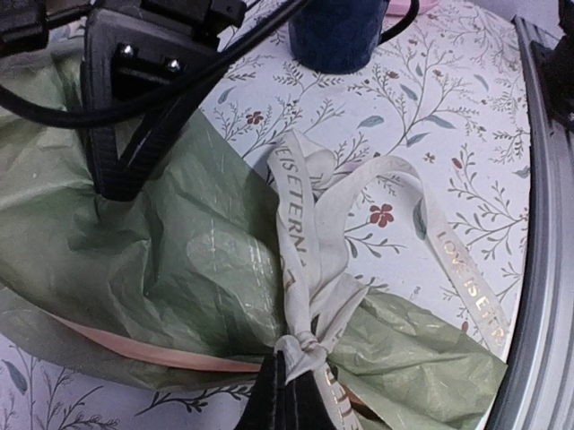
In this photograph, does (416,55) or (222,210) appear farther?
(416,55)

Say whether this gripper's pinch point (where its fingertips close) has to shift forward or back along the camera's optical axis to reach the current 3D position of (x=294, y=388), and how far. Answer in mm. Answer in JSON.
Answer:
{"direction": "back", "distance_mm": 23}

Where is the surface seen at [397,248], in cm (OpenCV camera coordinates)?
(7.3, 2.4, 18.7)

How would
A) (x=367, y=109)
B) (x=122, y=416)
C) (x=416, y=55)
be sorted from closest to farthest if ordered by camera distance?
(x=122, y=416)
(x=367, y=109)
(x=416, y=55)

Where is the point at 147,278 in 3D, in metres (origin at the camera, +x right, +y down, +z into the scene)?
(-0.062, 0.030, 0.126)

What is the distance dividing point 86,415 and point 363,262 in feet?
0.676

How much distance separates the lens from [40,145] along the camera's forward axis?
0.110m

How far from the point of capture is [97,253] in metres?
0.120

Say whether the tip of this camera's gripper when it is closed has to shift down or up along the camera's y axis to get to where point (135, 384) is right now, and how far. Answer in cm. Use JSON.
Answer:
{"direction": "down", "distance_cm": 2.9}

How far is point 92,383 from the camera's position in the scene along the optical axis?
145 millimetres

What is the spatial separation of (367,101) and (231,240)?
7.14 inches

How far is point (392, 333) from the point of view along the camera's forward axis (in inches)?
5.14

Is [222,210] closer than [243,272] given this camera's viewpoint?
No

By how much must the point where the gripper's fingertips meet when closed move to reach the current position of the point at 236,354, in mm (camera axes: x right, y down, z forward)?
(-22, 12, 32)

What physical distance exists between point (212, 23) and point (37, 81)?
9.9 centimetres

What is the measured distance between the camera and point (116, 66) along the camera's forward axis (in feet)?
0.339

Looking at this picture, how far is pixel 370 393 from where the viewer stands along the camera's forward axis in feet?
0.375

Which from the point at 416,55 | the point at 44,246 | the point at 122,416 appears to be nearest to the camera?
the point at 44,246

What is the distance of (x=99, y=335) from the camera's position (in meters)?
0.109

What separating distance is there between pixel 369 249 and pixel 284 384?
0.417 feet

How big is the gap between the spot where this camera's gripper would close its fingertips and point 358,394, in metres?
0.046

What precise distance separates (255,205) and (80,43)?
15.3cm

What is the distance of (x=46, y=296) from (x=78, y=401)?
0.095m

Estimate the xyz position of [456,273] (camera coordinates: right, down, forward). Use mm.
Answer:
(114, 42, 178)

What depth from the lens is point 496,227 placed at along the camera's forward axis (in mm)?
194

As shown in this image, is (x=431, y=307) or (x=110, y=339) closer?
(x=110, y=339)

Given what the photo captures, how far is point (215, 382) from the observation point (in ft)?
0.417
